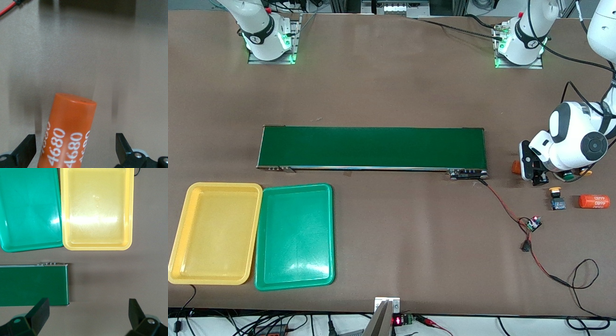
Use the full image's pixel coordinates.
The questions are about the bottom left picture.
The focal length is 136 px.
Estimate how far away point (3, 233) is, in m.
0.52
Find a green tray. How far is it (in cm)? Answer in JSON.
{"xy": [25, 206], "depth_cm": 51.6}
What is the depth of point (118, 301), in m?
0.58
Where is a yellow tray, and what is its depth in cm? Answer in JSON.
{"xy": [97, 210], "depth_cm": 52.5}
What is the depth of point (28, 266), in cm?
48.0
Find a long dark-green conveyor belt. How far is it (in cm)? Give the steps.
Position in the image: (25, 285)
Edges: (27, 264), (28, 305)
Size in pixels = sqrt((28 - 27)^2 + (305 - 264)^2) = 41 px
Actual size: about 15.4 cm
Depth = focal length * actual size / size in pixels = 136 * 15.4 / 41 = 51.1 cm
